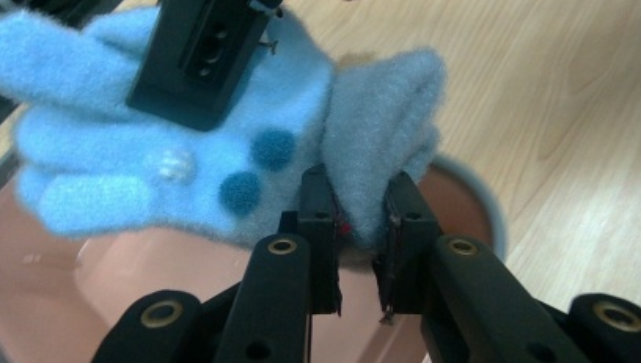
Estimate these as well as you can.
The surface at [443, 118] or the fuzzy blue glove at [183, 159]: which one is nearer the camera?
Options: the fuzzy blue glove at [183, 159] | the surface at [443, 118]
the fuzzy blue glove at [183, 159]
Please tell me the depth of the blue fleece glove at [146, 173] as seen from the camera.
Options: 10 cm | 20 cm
10 cm
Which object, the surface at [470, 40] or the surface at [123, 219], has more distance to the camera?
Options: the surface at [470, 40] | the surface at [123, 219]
the surface at [470, 40]
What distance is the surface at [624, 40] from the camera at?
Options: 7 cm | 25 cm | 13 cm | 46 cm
25 cm
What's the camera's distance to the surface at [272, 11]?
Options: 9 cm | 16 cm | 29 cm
9 cm
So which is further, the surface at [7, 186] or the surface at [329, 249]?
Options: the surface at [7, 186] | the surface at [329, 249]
the surface at [7, 186]
